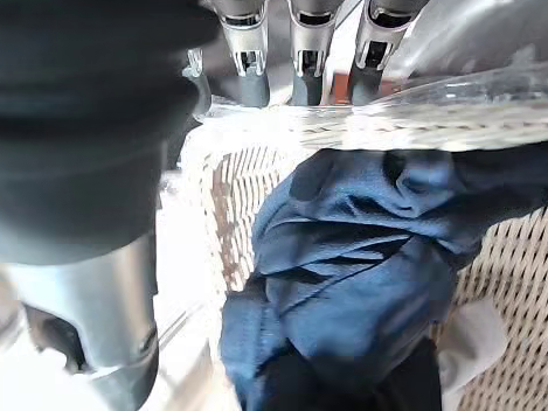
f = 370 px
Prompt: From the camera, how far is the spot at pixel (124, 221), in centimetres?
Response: 7 centimetres from the camera.

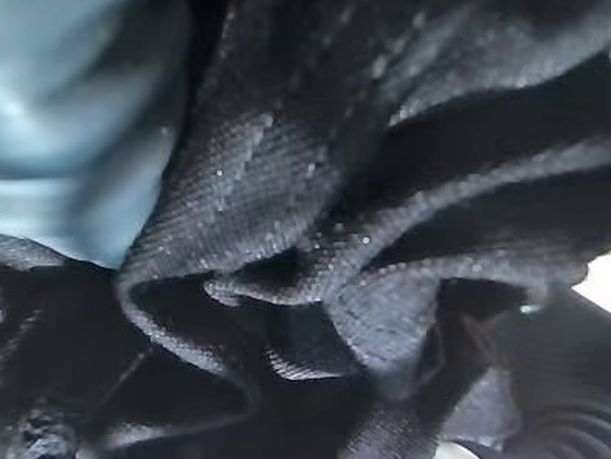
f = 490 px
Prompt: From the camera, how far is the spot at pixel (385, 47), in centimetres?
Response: 7 centimetres from the camera.

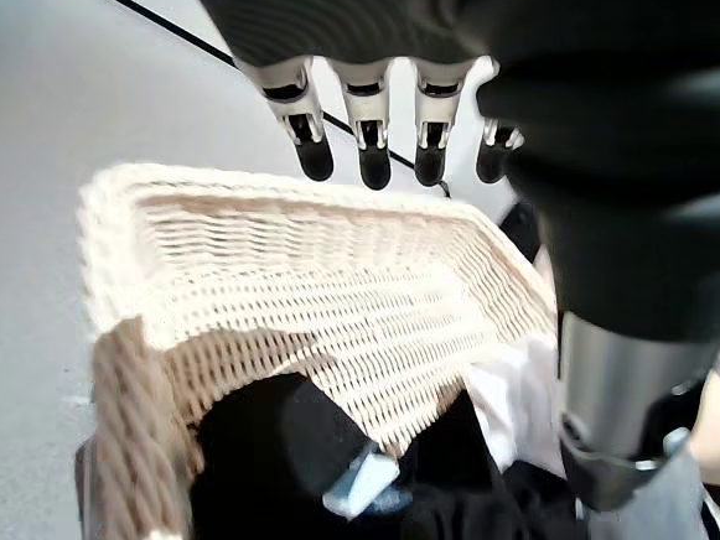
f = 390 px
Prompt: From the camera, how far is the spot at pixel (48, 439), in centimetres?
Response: 22 centimetres from the camera.

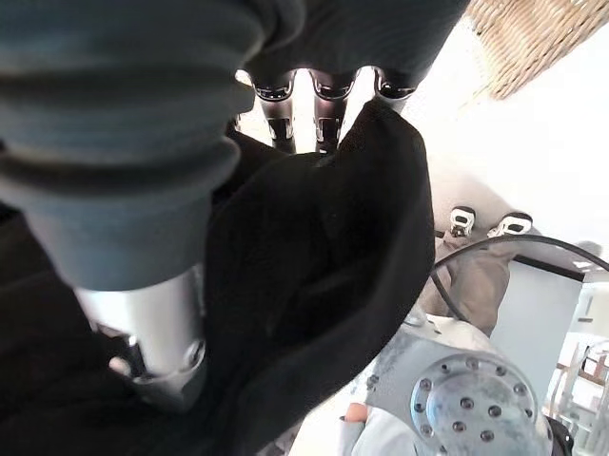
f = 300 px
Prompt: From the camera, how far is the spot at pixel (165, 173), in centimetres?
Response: 6 centimetres from the camera.

